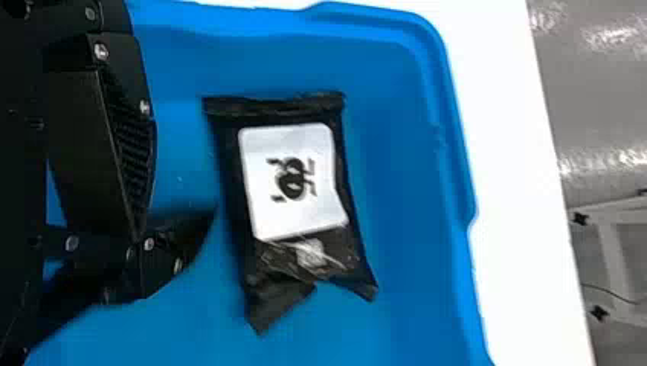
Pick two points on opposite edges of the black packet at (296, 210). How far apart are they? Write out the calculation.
Physical size ≈ 12.1 cm
Endpoints: (273, 99), (313, 290)
Apparent size = √((313 − 273)² + (290 − 99)²) = 195 px
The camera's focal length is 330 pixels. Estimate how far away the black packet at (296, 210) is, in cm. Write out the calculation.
Distance from the camera = focal length × physical size ÷ apparent size = 330 × 12.1 ÷ 195 = 20.5 cm
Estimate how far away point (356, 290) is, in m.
0.213
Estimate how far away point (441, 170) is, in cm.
18.6
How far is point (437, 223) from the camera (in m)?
0.190
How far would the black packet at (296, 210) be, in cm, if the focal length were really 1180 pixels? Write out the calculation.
Distance from the camera = focal length × physical size ÷ apparent size = 1180 × 12.1 ÷ 195 = 73.2 cm
